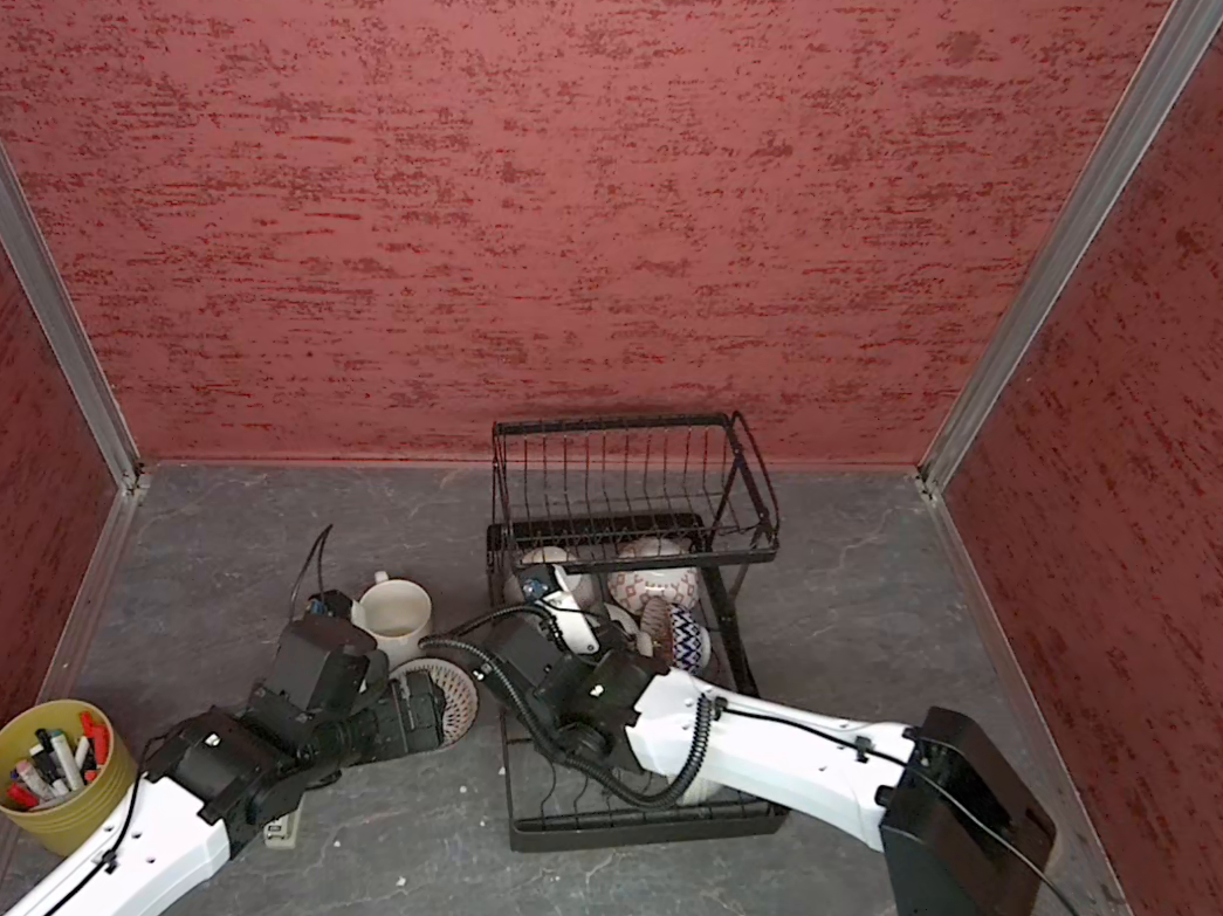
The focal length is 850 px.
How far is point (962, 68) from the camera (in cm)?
84.9
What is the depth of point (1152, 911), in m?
0.874
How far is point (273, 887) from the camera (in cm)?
86.0
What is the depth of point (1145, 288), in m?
0.889
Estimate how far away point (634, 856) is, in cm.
87.8
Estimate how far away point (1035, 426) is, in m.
1.070
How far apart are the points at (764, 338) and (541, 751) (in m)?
0.699
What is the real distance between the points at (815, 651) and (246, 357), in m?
0.825
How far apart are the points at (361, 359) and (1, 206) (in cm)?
43.2
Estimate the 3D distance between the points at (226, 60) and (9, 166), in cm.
28.7
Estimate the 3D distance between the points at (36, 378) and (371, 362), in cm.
40.9
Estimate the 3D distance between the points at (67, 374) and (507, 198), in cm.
62.1
